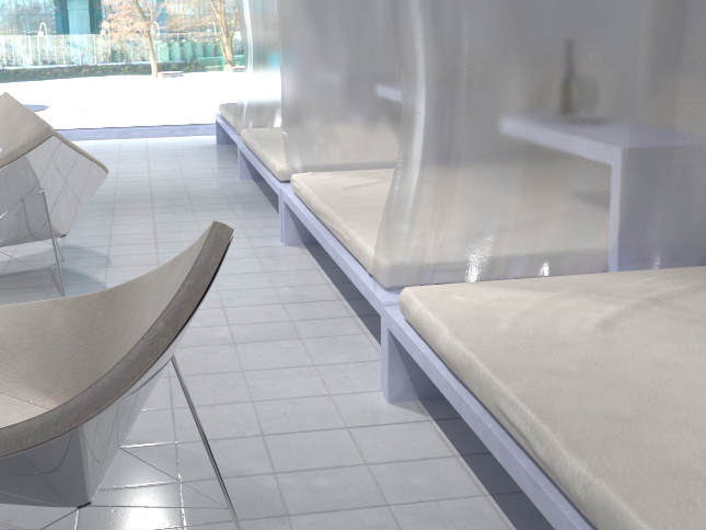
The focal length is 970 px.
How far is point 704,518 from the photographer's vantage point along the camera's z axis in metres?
1.57

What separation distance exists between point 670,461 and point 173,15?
10406 millimetres

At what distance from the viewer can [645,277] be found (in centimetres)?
293

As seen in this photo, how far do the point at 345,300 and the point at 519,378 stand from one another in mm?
2031

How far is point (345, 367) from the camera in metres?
3.37

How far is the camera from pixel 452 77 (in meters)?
2.93

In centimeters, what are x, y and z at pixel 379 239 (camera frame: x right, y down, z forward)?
(8, -8, 303)

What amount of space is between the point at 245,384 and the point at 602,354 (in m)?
1.32

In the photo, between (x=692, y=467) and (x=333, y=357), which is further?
(x=333, y=357)

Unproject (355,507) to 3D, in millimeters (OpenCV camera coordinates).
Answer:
(4, 594, 2424)

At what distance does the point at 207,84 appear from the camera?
1155 cm

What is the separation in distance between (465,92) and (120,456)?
147 centimetres

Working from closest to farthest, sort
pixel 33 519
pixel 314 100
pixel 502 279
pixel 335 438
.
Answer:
pixel 33 519, pixel 335 438, pixel 502 279, pixel 314 100

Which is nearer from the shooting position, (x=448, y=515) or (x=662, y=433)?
(x=662, y=433)

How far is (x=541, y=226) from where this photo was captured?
123 inches

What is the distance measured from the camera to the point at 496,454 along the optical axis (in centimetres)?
212

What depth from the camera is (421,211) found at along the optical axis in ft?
9.73

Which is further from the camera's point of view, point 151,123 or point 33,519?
point 151,123

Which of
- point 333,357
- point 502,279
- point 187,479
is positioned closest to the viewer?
point 187,479

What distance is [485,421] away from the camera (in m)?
2.19

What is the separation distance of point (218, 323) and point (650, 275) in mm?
1690

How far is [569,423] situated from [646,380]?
1.01 feet

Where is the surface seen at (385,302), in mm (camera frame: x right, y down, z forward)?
(102, 117, 3068)
